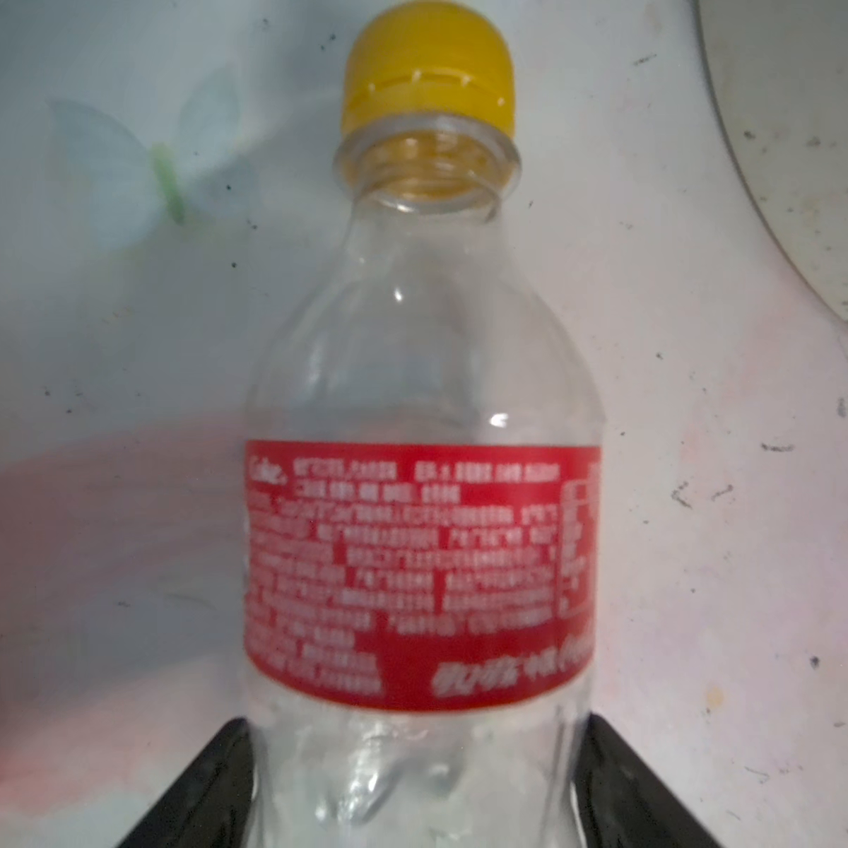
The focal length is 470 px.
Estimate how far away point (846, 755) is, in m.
0.140
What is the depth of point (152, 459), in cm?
11.1
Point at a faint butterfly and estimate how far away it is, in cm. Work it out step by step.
Pixel: (186, 174)
Edge pixels: (82, 175), (234, 142)
Size in pixels = √((234 - 82)² + (175 - 142)²) = 156 px
Actual size ≈ 3.4 cm
Distance = focal length · actual size / size in pixels = 470 · 3.4 / 156 = 10.2 cm
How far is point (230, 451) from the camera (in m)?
0.113
